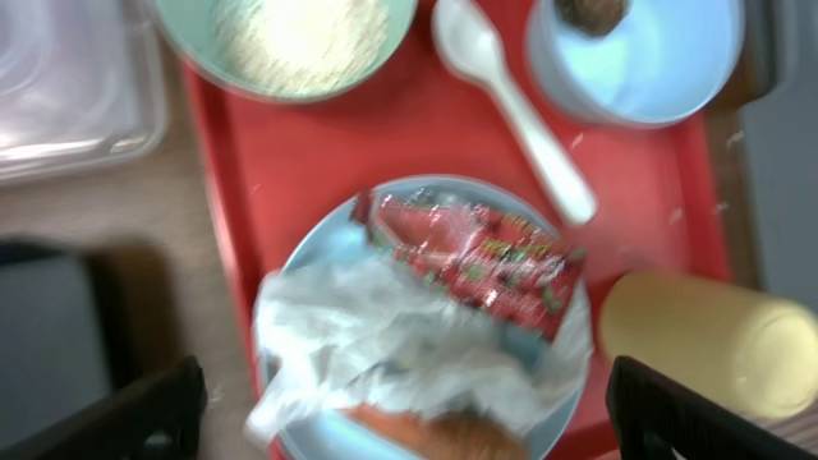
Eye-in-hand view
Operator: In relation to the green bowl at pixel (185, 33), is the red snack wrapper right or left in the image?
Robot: Right.
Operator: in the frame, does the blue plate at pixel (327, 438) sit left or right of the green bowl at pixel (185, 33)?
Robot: Right.
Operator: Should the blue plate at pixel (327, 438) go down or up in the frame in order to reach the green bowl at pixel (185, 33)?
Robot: Up.
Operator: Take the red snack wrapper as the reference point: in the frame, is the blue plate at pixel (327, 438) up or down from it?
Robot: Down.
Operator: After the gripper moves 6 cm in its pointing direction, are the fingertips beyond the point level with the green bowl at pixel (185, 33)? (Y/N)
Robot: N.
